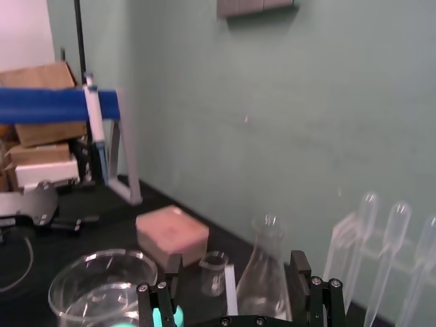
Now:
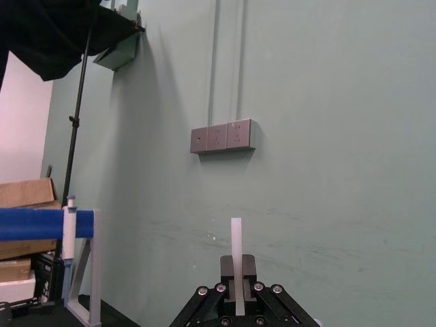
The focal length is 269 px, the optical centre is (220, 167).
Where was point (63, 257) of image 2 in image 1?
[94, 139]
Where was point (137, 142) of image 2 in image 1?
[151, 10]
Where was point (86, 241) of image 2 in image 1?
[114, 124]
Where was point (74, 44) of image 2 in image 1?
out of view
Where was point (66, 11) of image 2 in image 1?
out of view
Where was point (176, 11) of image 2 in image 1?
out of view
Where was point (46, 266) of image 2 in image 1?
[83, 150]
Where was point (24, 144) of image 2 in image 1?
[27, 22]
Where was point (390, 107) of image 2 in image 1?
out of view
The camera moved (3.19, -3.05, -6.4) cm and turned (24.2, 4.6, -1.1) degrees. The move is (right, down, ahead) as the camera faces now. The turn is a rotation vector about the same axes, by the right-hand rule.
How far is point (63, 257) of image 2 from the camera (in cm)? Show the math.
In image 1: (94, 139)
Lens distortion: small
Without the rotation = (94, 139) rotated by (-24.2, -4.6, 1.1) degrees = (59, 254)
Disparity in x = 59 - 63 = -4 px, too small to triangulate
Depth by eye ~ 60.4 cm
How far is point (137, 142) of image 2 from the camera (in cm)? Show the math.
In image 1: (151, 10)
Lens distortion: small
Without the rotation = (151, 10) rotated by (-24.2, -4.6, 1.1) degrees = (140, 135)
Disparity in y = 135 - 142 = -7 px, too small to triangulate
Depth by eye ~ 133.0 cm
